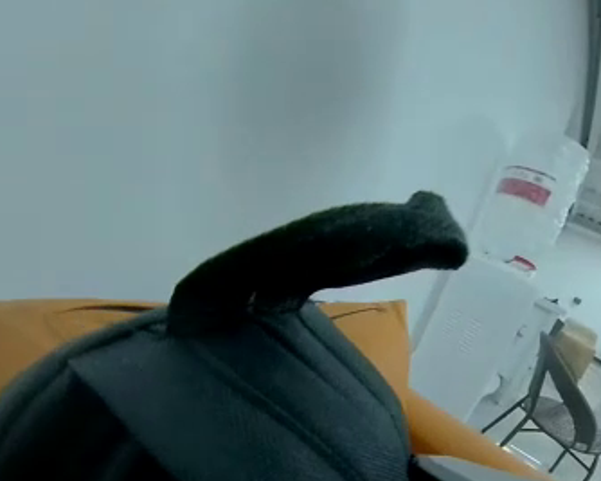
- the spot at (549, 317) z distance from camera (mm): 1263
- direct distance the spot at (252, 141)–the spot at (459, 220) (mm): 713
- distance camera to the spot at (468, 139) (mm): 686
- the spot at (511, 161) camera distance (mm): 748
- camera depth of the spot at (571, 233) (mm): 3571
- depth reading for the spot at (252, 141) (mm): 377
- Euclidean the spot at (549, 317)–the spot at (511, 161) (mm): 1323
